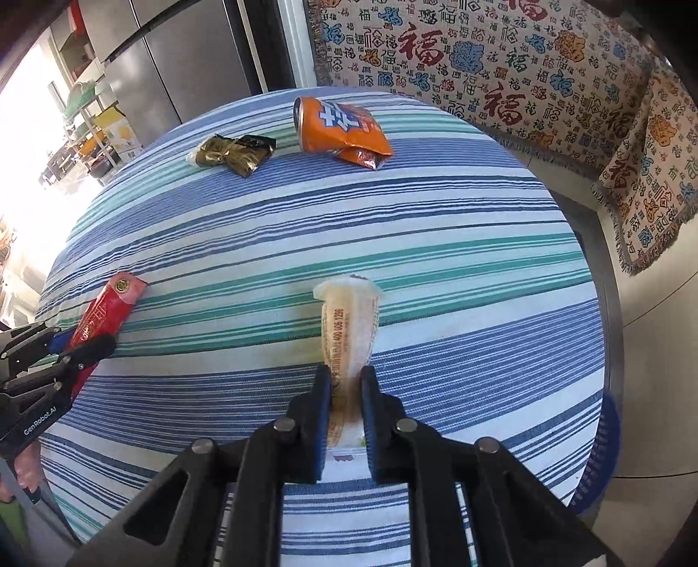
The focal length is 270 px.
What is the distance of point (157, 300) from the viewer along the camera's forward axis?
0.177m

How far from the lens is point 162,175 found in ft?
0.859

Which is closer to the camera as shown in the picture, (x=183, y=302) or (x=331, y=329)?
(x=331, y=329)

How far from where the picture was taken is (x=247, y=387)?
146 mm

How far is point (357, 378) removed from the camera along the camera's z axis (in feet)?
0.400

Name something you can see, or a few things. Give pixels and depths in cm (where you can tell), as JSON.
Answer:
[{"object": "patterned cloth", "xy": [480, 57]}, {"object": "pale yellow wrapper", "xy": [349, 314], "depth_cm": 13.1}, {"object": "crumpled gold wrapper", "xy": [231, 153], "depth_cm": 22.1}, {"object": "crushed orange can", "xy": [336, 127], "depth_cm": 18.5}, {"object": "red wrapper", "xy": [109, 305]}, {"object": "blue basket", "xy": [604, 458]}]

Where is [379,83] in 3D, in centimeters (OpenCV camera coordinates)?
(10.3, -63.9, 59.2)

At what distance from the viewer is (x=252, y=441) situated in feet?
0.223

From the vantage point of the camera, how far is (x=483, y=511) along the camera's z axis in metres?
0.046

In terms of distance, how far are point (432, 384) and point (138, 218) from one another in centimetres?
32.7

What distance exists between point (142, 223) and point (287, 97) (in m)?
0.290

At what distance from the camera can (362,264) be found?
0.580 feet

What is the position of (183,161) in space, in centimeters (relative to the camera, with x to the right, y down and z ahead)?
(-21.0, -18.3, 27.0)

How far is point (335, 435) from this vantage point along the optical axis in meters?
0.116

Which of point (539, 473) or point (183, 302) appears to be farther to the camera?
point (183, 302)

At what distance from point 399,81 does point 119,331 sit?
0.842 meters

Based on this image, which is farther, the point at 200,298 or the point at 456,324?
the point at 200,298

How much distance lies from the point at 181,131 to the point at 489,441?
1.728 ft
